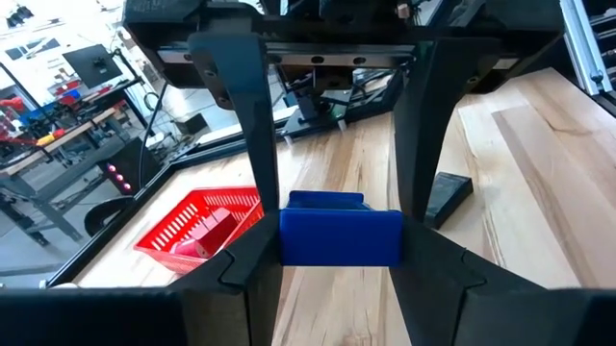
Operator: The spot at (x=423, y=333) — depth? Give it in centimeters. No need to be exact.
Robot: 8
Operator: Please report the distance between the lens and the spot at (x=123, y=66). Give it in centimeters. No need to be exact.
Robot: 355
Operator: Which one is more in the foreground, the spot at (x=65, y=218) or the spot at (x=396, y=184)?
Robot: spot at (x=396, y=184)
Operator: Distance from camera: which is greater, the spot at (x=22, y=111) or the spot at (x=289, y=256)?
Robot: spot at (x=22, y=111)
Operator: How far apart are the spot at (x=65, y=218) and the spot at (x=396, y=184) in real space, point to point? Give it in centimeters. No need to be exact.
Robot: 346
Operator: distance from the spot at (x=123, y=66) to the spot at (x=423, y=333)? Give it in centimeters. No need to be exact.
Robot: 429
